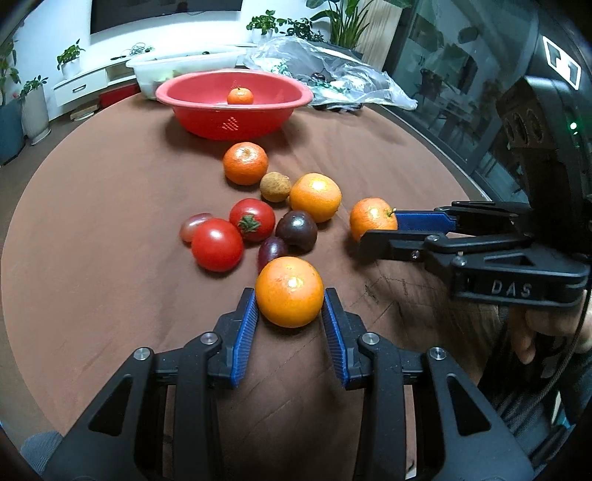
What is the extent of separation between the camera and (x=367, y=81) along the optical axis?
37.6 cm

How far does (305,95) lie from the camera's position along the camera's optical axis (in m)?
0.26

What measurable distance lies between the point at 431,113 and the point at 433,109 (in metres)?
0.06

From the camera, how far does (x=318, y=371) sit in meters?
0.13

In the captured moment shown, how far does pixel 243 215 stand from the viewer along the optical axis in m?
0.16

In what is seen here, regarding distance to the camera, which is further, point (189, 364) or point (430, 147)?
point (430, 147)

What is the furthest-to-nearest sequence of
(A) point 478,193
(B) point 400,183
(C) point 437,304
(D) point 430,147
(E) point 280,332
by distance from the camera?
1. (D) point 430,147
2. (A) point 478,193
3. (B) point 400,183
4. (C) point 437,304
5. (E) point 280,332

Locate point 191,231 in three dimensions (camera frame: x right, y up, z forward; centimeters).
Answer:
(-7.3, 0.4, 15.8)

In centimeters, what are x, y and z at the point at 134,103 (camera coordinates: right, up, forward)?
(-32.3, 28.1, 33.3)

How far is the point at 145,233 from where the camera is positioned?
16.3cm

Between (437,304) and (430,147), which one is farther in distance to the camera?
(430,147)

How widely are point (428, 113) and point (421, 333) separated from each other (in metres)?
3.07

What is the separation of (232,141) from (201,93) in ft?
0.47

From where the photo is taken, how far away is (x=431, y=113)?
6.947 ft

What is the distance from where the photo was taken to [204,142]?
25.7cm

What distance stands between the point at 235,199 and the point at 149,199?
3.35 inches

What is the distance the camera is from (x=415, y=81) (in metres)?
2.17
